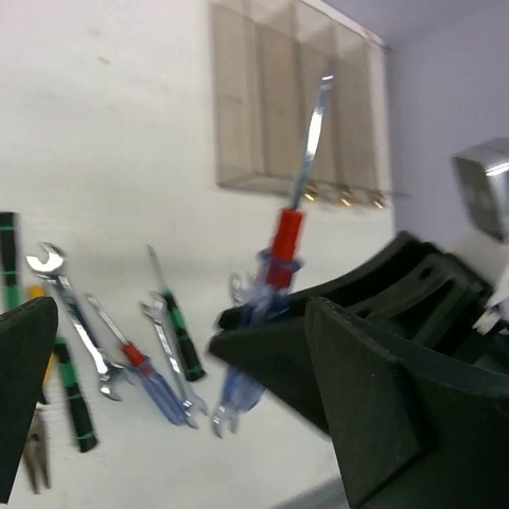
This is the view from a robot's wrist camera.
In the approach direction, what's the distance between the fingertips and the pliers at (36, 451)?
0.7 centimetres

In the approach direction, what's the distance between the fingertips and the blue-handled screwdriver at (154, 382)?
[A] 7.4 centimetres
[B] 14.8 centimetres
A

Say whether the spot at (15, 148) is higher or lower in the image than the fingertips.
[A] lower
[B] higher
B

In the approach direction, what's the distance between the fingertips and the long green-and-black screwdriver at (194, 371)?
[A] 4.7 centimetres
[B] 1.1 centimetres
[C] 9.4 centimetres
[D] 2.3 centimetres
C

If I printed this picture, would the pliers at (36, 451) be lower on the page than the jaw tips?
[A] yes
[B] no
A

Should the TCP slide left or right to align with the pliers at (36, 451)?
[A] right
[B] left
B

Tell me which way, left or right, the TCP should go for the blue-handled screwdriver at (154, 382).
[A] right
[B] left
B

